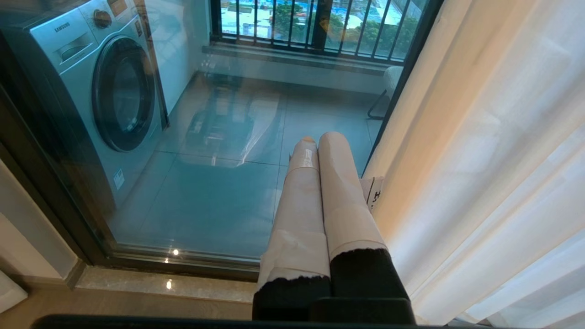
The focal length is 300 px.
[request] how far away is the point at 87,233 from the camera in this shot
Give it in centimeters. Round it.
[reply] 103 centimeters
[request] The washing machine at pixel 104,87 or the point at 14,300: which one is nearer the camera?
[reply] The washing machine at pixel 104,87
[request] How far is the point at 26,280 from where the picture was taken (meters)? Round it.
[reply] 1.06 meters
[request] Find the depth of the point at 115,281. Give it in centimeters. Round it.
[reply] 107 centimeters
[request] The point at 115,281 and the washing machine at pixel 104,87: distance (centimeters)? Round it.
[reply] 76 centimeters
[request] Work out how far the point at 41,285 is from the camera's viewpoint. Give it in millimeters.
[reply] 1041 millimeters
